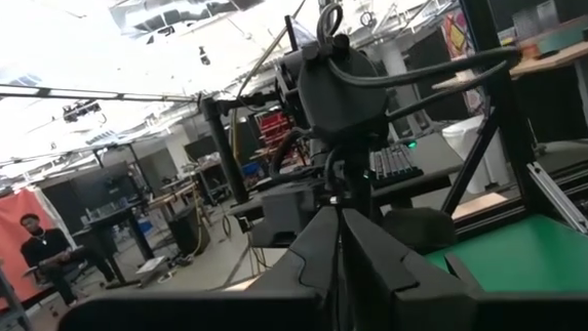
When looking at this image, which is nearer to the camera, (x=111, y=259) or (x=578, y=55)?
(x=578, y=55)

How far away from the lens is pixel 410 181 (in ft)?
3.18

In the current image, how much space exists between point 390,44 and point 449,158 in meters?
4.30

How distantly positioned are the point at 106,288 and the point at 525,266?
15.172ft

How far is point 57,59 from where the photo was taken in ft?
12.16

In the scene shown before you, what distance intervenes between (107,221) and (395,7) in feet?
15.57

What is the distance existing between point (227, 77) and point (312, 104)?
16.295 ft

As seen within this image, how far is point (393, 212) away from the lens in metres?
0.25

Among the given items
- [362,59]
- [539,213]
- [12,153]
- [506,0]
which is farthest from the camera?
[12,153]

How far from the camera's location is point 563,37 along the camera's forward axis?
1947 millimetres

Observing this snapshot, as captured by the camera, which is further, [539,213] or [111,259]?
[111,259]

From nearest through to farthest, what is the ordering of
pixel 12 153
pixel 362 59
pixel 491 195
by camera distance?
pixel 362 59, pixel 491 195, pixel 12 153

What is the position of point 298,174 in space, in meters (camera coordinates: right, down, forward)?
(0.004, 0.008, 0.298)

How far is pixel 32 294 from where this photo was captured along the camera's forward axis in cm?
380.6

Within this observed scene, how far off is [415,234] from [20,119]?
539.0cm

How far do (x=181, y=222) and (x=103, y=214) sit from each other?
34.87 inches

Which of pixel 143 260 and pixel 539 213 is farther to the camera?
pixel 143 260

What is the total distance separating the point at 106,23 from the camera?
138.77 inches

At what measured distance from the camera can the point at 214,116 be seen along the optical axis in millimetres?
1191

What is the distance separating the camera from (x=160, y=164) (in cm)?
495.4

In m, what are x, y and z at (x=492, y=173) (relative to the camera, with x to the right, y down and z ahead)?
(1.658, 0.068, 2.694)

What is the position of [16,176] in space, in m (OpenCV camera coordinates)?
(-3.442, 0.140, 4.254)

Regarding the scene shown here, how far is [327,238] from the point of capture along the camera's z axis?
0.08 metres
